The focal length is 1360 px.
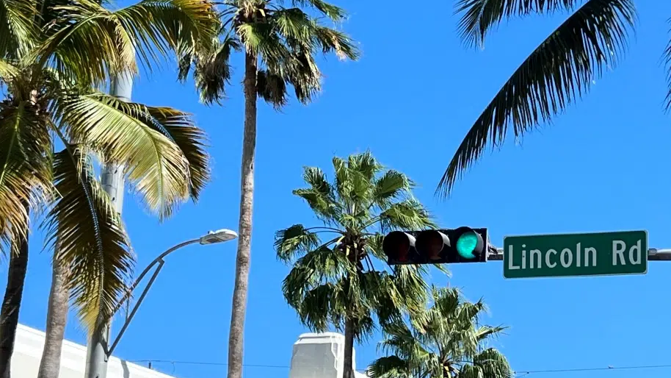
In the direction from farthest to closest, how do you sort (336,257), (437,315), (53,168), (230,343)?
(437,315) > (336,257) > (230,343) > (53,168)

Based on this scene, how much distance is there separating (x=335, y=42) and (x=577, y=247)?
1873 cm

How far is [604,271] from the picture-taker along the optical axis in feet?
44.9

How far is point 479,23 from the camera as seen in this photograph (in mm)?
17928

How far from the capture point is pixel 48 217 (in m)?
17.4

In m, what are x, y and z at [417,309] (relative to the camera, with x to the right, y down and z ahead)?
(2.16, 3.16, 35.89)

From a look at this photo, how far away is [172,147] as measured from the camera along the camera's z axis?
16.4 metres

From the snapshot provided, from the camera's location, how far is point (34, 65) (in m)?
16.7

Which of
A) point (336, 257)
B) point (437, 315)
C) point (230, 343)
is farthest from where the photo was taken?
point (437, 315)

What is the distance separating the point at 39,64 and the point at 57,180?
153cm

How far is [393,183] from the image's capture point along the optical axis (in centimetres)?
3560

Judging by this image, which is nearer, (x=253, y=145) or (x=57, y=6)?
(x=57, y=6)

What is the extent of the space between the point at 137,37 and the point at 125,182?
5.97 feet

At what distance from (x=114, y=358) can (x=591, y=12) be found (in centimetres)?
1403

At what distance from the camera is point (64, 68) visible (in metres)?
17.0

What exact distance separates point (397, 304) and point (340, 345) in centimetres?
479

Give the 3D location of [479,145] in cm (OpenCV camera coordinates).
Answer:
(192, -57, 1797)

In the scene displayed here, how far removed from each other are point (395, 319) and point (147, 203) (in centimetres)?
2047

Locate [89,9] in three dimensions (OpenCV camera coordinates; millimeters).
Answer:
(-3034, -2232, 17144)

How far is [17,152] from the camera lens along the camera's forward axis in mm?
16054

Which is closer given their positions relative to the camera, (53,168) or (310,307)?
(53,168)

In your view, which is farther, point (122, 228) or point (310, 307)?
point (310, 307)

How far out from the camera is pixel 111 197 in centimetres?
1851
